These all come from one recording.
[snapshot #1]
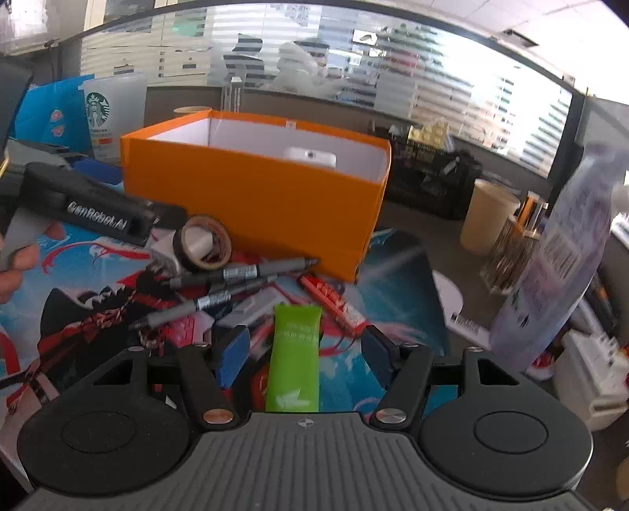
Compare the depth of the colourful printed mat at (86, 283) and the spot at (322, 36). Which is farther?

spot at (322, 36)

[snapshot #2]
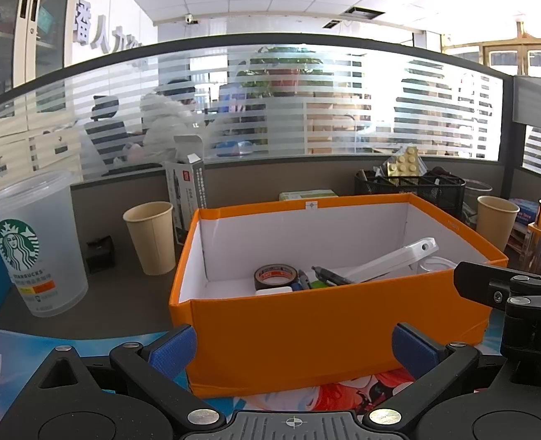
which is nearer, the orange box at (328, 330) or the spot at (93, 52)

orange box at (328, 330)

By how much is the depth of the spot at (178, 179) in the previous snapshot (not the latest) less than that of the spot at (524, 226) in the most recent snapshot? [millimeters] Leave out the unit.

161

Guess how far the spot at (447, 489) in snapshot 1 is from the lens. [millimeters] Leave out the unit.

34

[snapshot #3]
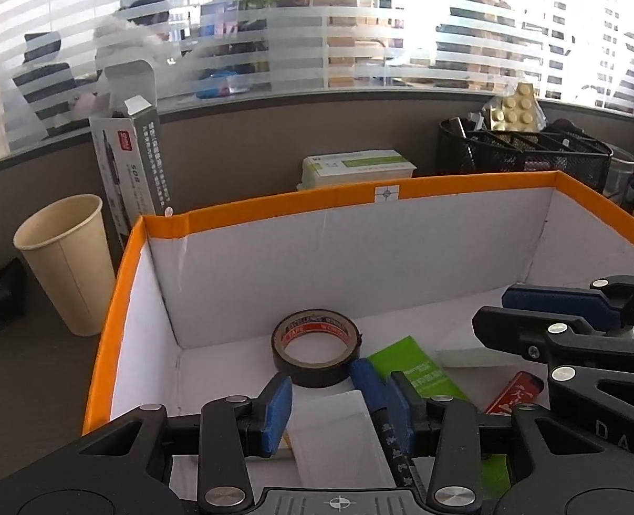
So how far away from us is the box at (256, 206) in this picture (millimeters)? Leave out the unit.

209

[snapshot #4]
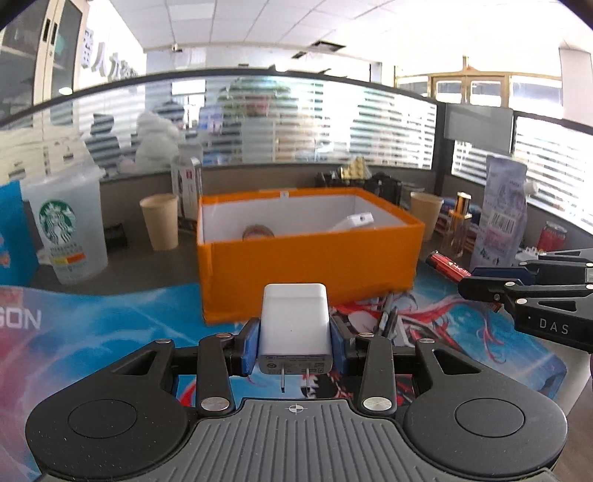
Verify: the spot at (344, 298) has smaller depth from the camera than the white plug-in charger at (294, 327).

no

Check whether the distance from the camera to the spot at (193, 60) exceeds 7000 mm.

no

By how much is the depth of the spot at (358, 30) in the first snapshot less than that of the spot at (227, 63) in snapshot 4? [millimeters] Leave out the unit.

3530

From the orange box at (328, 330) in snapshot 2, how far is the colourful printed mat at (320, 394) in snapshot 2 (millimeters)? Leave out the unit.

70

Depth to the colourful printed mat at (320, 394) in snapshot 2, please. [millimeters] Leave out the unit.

229

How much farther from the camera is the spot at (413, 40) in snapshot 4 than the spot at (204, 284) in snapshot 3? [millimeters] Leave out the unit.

2795

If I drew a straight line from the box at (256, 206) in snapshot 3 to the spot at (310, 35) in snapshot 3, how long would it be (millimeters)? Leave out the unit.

205

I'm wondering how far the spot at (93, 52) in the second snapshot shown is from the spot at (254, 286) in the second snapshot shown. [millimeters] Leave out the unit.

2701

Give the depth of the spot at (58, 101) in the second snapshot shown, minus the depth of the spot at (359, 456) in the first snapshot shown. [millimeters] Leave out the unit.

391

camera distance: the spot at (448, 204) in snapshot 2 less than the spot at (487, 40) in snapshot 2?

yes

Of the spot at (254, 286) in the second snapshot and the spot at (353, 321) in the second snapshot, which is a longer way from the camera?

spot at (254, 286) in the second snapshot

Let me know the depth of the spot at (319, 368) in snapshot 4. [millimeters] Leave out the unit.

127

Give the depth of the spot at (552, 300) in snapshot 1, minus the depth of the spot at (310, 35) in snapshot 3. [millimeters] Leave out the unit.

-151

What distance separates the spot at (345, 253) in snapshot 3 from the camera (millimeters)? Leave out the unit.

239

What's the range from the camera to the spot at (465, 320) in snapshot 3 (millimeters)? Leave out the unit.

269

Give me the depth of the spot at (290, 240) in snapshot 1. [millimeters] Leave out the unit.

268

